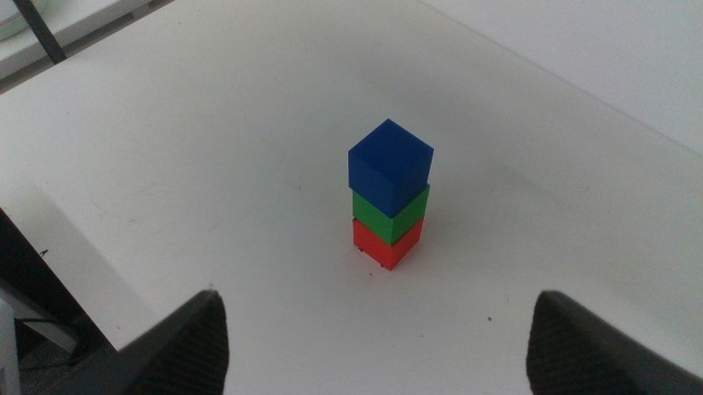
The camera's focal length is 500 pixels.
Does a 20 cm opening suffice to grasp the blue cube @ (391, 155) across its width? Write 1 for yes and 0 for no. 1
